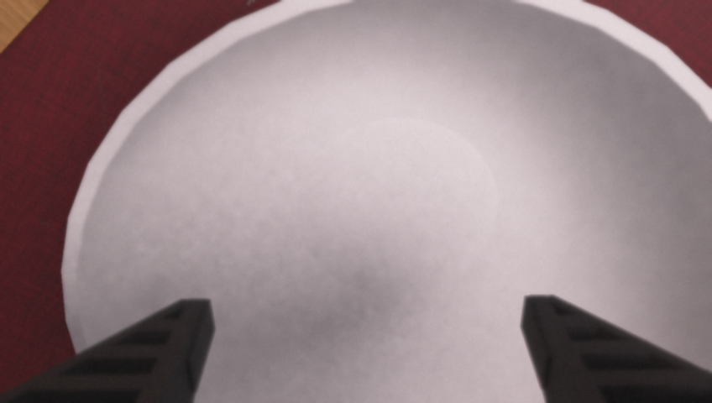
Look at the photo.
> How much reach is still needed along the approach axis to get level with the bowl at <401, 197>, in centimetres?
6.4 cm
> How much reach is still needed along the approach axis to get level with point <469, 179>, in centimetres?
6.5 cm
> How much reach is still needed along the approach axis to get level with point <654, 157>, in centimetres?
3.6 cm
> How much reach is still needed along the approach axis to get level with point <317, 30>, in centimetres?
3.9 cm
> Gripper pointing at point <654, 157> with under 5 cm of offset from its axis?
no
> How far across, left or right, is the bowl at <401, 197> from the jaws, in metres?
right: 0.011 m
